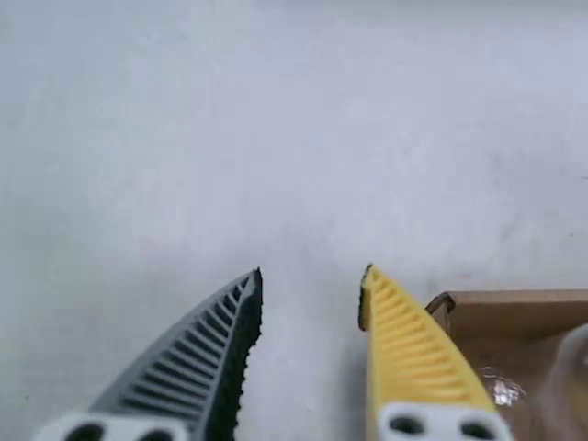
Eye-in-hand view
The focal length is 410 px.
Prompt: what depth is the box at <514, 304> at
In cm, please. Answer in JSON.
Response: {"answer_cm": 15.5}

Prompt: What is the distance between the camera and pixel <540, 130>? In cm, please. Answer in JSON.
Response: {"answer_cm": 26.3}

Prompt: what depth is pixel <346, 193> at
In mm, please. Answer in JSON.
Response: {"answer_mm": 242}

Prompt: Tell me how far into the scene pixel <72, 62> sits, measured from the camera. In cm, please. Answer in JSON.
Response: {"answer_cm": 30.7}

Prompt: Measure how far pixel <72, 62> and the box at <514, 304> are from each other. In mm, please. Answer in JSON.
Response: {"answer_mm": 326}

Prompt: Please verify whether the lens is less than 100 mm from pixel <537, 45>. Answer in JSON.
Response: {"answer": false}

